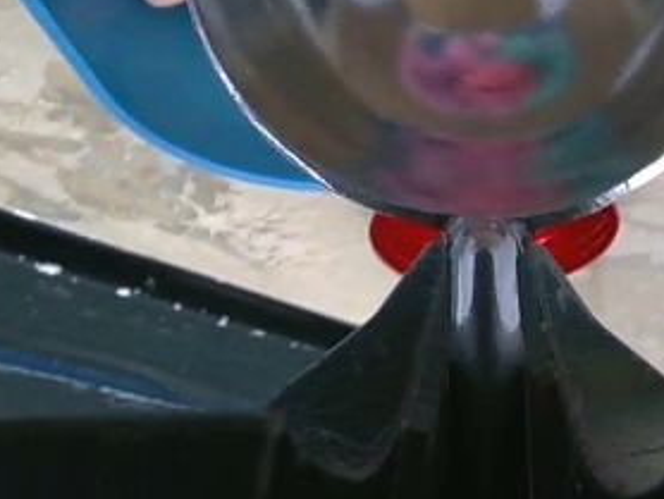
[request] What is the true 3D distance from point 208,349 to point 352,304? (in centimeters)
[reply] 5.3 centimeters
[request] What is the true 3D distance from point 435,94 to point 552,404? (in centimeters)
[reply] 4.5 centimeters
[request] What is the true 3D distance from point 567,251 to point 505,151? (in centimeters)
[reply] 14.9 centimeters
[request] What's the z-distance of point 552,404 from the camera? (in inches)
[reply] 3.5 inches
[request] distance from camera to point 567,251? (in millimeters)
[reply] 259 millimeters
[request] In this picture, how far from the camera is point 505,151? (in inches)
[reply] 4.6 inches
